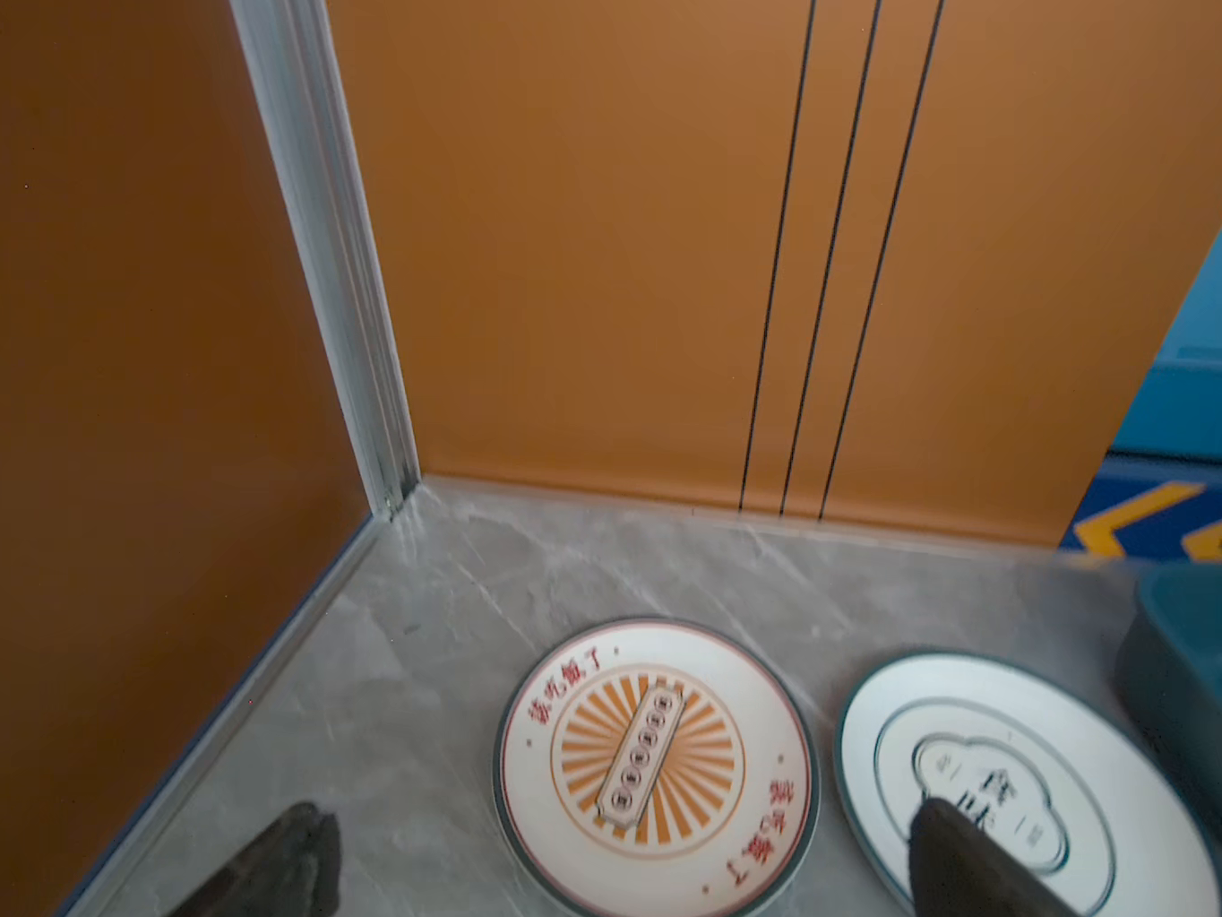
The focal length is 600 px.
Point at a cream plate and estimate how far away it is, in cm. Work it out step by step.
Pixel: (656, 791)
Opposite edges: (546, 657), (766, 901)
Span in the image = sqrt((766 - 546)^2 + (901 - 657)^2) = 329 px
True span ≈ 17.6 cm
Distance = focal length * true span / span in the image = 600 * 17.6 / 329 = 32.1 cm
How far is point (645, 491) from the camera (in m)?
0.579
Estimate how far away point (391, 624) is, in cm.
43.3
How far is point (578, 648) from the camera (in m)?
0.399
